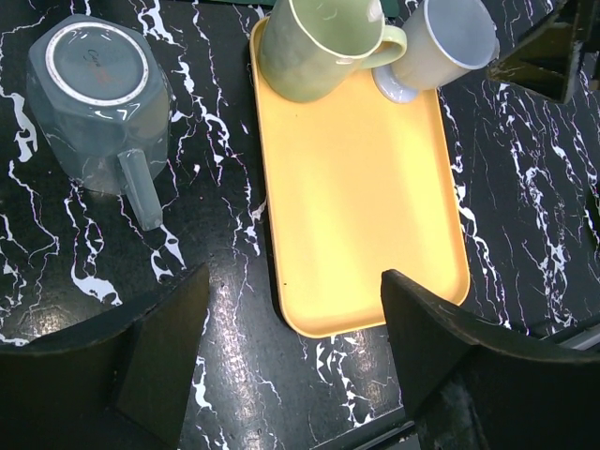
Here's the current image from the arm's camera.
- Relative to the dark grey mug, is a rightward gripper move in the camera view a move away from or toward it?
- Away from.
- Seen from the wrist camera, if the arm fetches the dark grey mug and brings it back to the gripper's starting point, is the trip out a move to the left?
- Yes.
